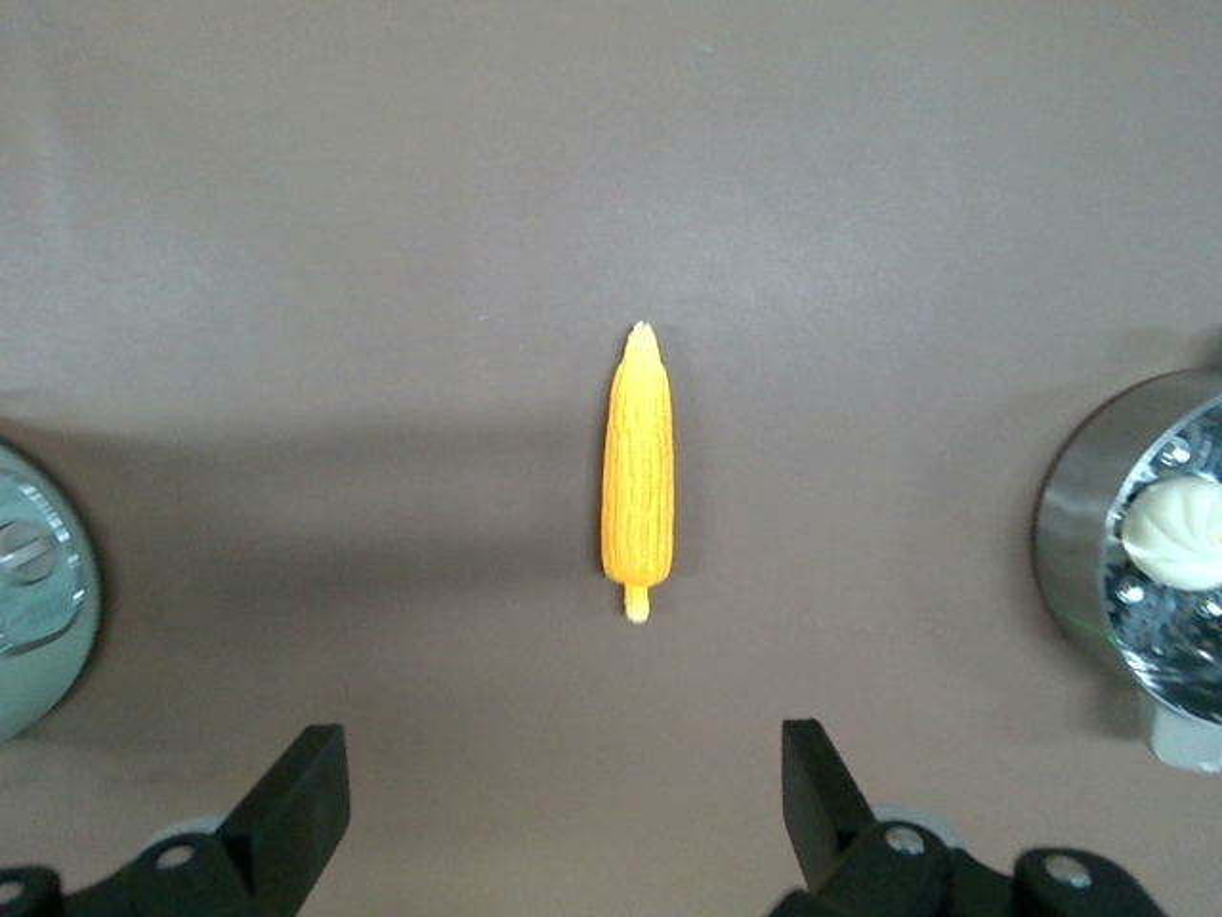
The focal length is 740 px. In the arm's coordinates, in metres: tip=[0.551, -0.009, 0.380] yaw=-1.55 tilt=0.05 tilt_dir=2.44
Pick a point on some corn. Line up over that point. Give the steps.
Corn: at (638, 459)
Spot straight below the gripper: (612, 471)
Offset right in the image: about 0.018 m
Offset up in the image: about 0.009 m
Image right, in the arm's axes = (cos(yaw), sin(yaw)) = (cos(-1.55), sin(-1.55)) = (0.021, -1.000)
Image up, in the arm's axes = (-sin(yaw), cos(yaw)) = (1.000, 0.021)
Move = offset right * image right + offset up * image up = 0.018 * (0.021, -1.000) + 0.009 * (1.000, 0.021) = (0.009, -0.018) m
Goal = tip + move = (0.551, -0.009) + (0.009, -0.018) = (0.560, -0.027) m
Length of the move = sqrt(0.009^2 + (-0.018)^2) = 0.02012 m
Lined up before moving (within 0.02 m)? 0.02012 >= 0.02, so no
